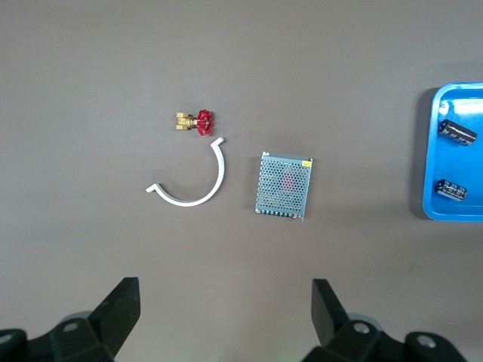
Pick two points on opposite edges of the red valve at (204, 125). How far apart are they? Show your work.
Real size ≈ 5.0 cm
Opposite edges: (204, 109), (204, 135)
Size in the image = 135 − 109 = 26 px
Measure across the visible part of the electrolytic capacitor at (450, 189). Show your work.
Real size ≈ 6.0 cm
Opposite edges: (436, 184), (465, 196)
Size in the image = √((465 − 436)² + (196 − 184)²) = 31 px
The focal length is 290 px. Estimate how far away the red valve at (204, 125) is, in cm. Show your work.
Distance = focal length × real size / size in the image = 290 × 5.0 / 26 = 55.8 cm
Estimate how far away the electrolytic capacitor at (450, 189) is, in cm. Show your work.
Distance = focal length × real size / size in the image = 290 × 6.0 / 31 = 56.1 cm
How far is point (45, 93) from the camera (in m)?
0.635
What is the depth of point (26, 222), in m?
0.684
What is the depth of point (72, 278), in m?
0.696
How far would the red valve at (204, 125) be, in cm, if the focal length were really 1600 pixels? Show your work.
Distance = focal length × real size / size in the image = 1600 × 5.0 / 26 = 307.7 cm
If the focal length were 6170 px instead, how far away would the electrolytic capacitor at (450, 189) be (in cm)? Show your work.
Distance = focal length × real size / size in the image = 6170 × 6.0 / 31 = 1194.2 cm
